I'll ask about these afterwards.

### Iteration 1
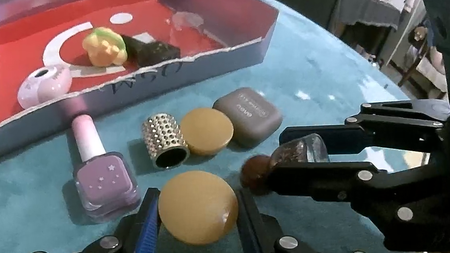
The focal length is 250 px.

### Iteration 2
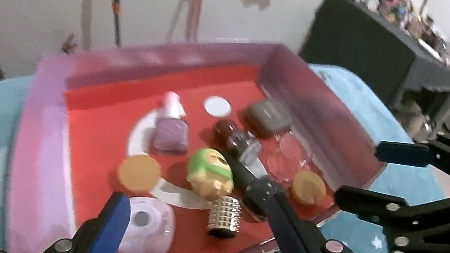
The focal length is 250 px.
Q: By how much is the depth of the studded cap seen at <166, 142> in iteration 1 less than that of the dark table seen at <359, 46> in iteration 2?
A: 84.9cm.
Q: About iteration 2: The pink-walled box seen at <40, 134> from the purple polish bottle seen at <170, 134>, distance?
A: 12.8cm.
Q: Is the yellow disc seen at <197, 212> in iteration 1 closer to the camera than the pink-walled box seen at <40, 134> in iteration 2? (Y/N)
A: Y.
